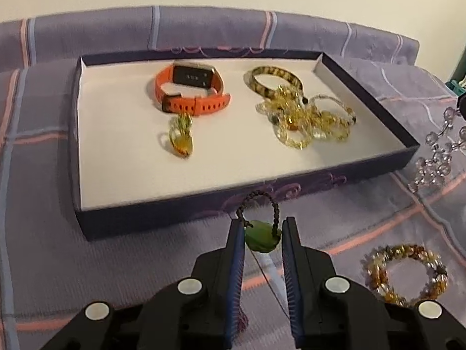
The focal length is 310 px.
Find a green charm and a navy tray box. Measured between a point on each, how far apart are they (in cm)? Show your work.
Green charm: pixel (259, 234), depth ≈ 12.6 cm
Navy tray box: pixel (122, 219), depth ≈ 15.6 cm
Gap across the image ≈ 7.7 cm
Depth gap = 15.6 − 12.6 = 3.0 cm
Total distance = √(gap across the image² + depth gap²) = √(7.7² + 3.0²) = 8.3 cm
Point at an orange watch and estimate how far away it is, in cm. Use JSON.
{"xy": [193, 76], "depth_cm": 29.0}
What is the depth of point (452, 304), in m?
0.178
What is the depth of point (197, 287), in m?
0.078
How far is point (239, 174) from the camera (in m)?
0.230
